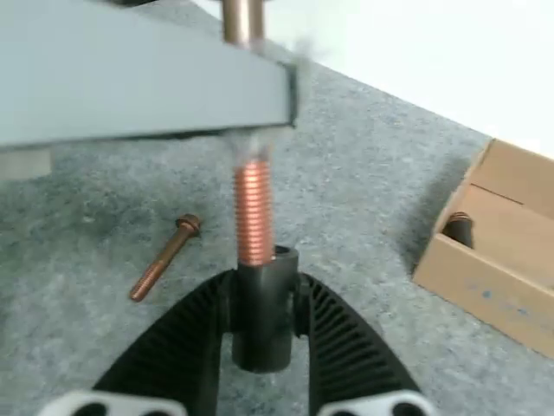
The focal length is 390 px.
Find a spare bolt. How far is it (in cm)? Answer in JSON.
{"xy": [165, 256], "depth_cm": 27.5}
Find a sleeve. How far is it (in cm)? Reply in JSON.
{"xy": [261, 325], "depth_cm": 11.0}
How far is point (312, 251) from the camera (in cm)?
29.9
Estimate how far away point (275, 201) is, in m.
0.336
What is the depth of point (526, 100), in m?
0.406
